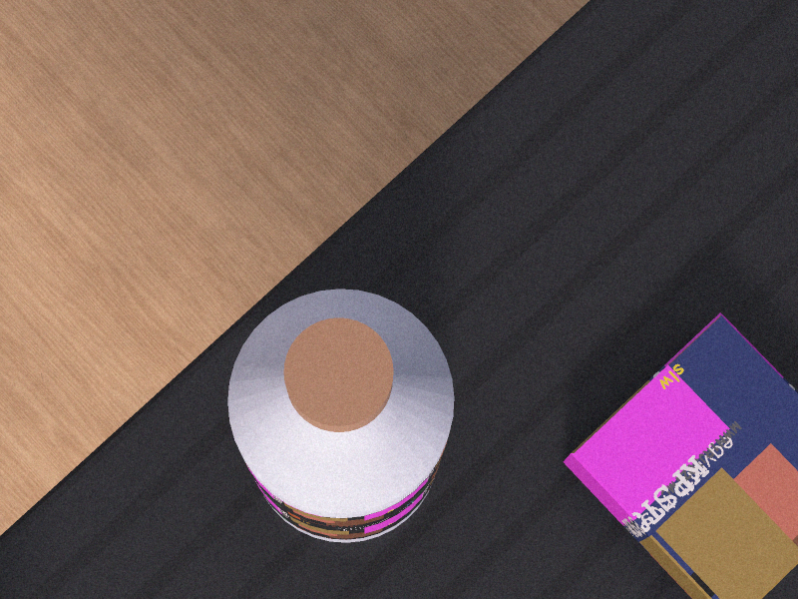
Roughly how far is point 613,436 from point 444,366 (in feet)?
0.369

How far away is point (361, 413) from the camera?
51.1 centimetres

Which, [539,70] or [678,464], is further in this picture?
[539,70]

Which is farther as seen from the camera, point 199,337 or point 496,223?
point 199,337

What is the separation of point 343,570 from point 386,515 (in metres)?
0.078

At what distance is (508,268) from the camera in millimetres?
694

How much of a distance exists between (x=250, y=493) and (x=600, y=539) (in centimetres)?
12.7

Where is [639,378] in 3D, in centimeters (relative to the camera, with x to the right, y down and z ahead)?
(8.8, 2.9, 68.7)

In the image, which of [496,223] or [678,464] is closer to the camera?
[678,464]

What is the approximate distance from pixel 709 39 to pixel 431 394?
23.2cm

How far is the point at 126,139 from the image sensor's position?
1662 mm

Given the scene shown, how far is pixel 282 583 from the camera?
67.0cm

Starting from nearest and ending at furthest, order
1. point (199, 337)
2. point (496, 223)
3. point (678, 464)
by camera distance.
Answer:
point (678, 464) → point (496, 223) → point (199, 337)

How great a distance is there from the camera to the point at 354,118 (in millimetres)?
1669

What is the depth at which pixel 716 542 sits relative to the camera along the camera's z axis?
2.125ft

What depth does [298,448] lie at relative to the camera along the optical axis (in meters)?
0.540

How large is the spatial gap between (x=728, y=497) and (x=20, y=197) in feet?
3.627

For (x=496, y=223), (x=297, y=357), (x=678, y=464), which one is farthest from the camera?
(x=496, y=223)

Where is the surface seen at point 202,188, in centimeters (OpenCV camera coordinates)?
(-17.3, -9.8, 165.4)

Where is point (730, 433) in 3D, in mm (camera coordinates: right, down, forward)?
(116, 47, 655)

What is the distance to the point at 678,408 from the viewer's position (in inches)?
25.85

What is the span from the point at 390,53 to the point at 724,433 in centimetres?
106.8

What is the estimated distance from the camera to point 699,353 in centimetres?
66.1
